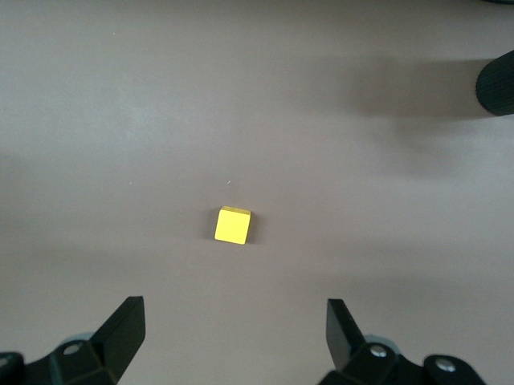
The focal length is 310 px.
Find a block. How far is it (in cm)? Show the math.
Location: (233, 224)
Edges: (218, 222), (248, 228)
Span in the image = √((248 - 218)² + (228 - 222)²) = 31 px
True span ≈ 4.9 cm
Distance = focal length × true span / span in the image = 310 × 4.9 / 31 = 49.0 cm
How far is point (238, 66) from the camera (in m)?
0.522
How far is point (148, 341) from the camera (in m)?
0.573
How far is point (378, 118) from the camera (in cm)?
52.6
